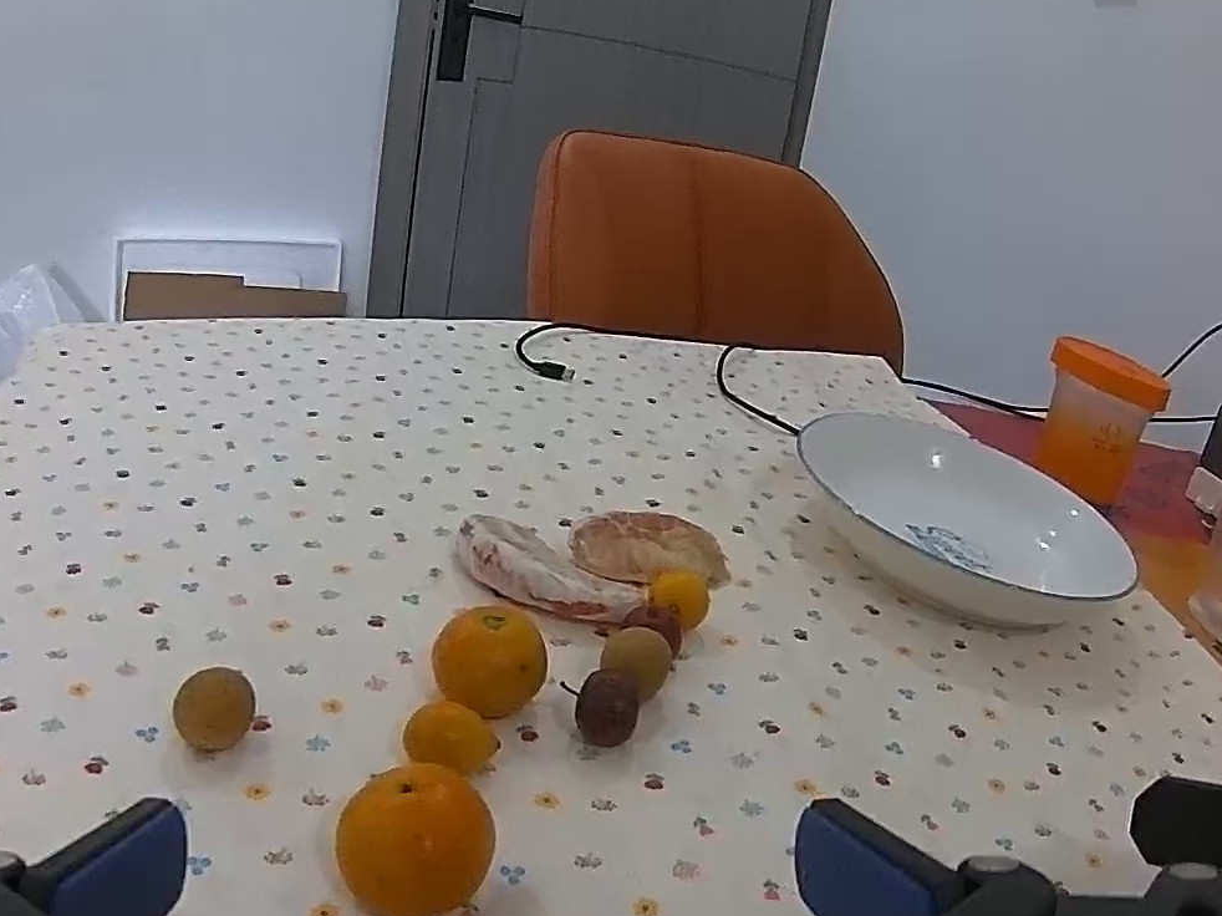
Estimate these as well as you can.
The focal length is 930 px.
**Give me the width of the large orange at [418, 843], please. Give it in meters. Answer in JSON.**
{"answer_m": 0.042}

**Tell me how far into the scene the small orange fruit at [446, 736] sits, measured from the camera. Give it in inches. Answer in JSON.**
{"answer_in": 11.0}

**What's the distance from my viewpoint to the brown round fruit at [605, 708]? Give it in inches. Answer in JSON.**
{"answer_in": 11.9}

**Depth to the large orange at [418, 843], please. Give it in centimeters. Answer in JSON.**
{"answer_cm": 22.7}

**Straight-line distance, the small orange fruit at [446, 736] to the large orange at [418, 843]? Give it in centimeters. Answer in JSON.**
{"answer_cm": 5.7}

